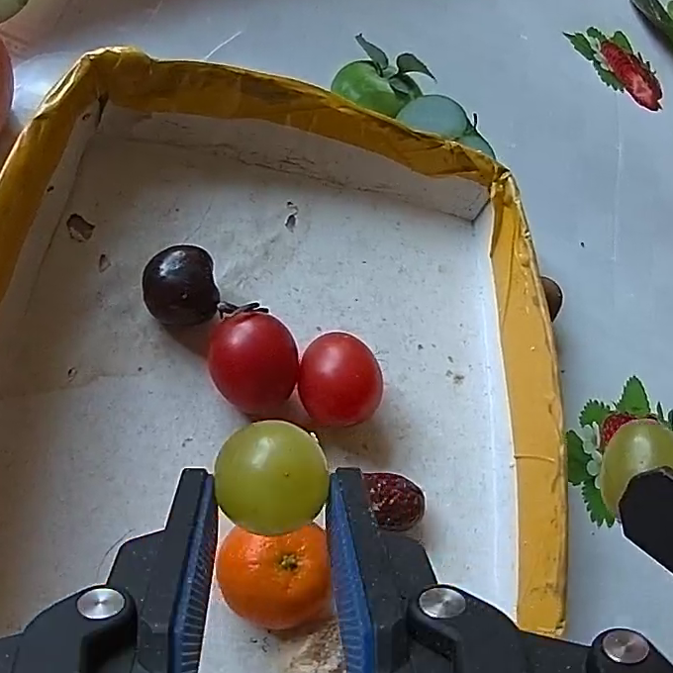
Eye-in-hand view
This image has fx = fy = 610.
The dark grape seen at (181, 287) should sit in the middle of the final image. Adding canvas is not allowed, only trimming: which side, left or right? Right
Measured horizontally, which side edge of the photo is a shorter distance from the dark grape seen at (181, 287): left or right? Left
